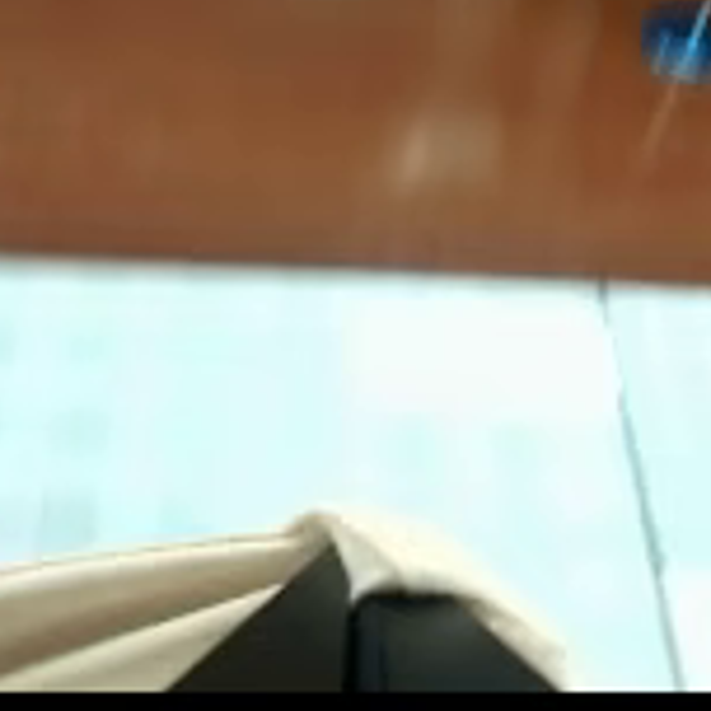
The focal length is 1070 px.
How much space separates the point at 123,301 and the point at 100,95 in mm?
233

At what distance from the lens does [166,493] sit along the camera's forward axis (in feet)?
2.420

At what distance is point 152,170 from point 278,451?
296 millimetres

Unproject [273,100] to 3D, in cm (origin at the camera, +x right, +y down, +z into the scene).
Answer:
(-7.5, -23.3, 98.0)

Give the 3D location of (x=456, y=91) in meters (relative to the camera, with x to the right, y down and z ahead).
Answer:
(0.095, -0.250, 1.013)

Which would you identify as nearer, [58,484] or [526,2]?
[58,484]

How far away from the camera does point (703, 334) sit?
0.876m

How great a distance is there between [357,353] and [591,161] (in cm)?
31.3

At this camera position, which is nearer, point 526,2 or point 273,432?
point 273,432

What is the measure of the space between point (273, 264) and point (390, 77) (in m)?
0.256

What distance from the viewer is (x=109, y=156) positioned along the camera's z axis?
919 millimetres

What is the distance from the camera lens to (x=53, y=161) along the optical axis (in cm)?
91.0

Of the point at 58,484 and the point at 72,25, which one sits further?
the point at 72,25

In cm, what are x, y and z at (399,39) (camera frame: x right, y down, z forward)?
(4.3, -30.9, 104.8)

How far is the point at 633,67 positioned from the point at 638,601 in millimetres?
564

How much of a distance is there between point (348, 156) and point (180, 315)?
0.227 metres

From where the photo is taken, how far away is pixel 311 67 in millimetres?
1011

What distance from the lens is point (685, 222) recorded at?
37.24 inches

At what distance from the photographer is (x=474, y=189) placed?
3.094 feet

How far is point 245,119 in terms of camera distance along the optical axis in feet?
3.157

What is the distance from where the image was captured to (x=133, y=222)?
34.66 inches
